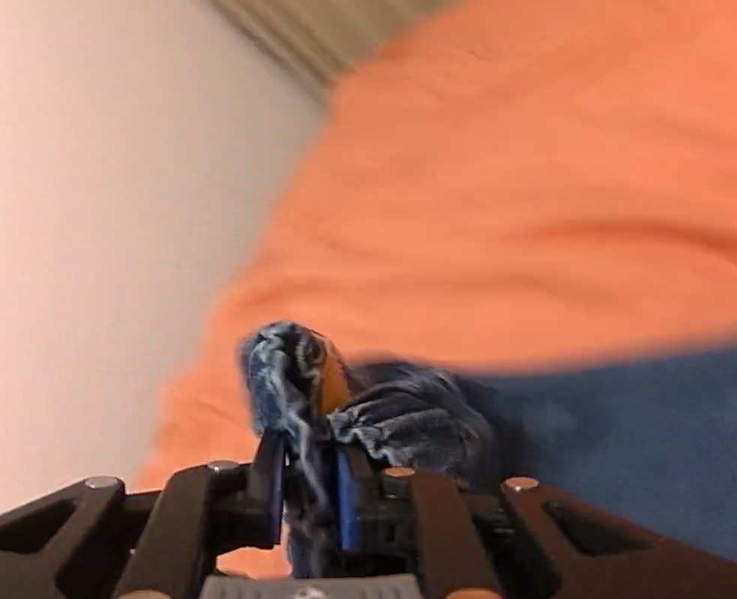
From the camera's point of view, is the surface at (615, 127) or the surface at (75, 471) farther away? the surface at (75, 471)
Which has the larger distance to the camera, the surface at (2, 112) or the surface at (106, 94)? the surface at (106, 94)
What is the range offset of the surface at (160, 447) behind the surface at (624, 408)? 33.5 centimeters
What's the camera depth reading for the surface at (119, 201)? 134.1 centimeters
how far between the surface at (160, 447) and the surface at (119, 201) 90.6 centimeters
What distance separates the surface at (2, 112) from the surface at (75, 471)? 90.8 centimeters
